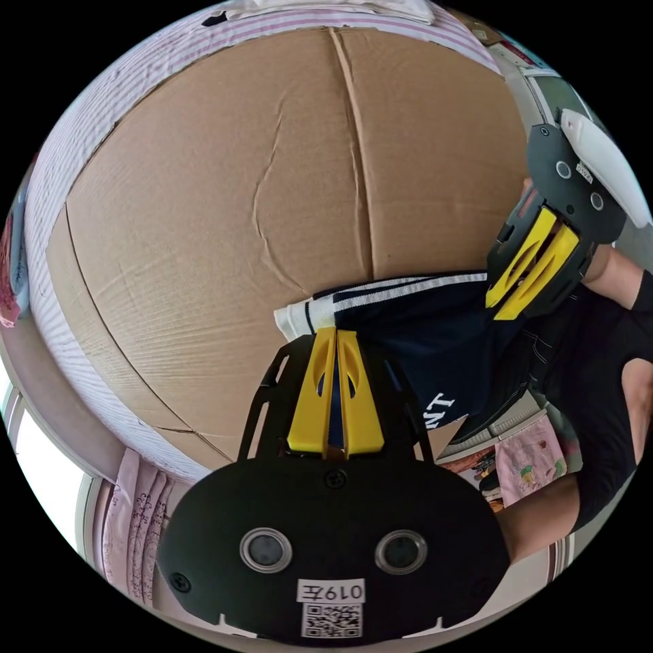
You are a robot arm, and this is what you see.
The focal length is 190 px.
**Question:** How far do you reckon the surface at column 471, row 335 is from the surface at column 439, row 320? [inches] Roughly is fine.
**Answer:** Somewhere around 3 in.

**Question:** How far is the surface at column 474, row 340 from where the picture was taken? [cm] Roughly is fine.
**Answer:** The surface at column 474, row 340 sits about 25 cm away.

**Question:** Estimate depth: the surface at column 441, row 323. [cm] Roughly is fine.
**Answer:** 25 cm or so.

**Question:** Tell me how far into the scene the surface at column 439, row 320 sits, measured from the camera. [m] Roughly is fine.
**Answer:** Roughly 0.25 m from the viewpoint.

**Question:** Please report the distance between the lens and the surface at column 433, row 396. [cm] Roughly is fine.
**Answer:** I'd estimate 33 cm.

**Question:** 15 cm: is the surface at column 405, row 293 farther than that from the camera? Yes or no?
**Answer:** Yes

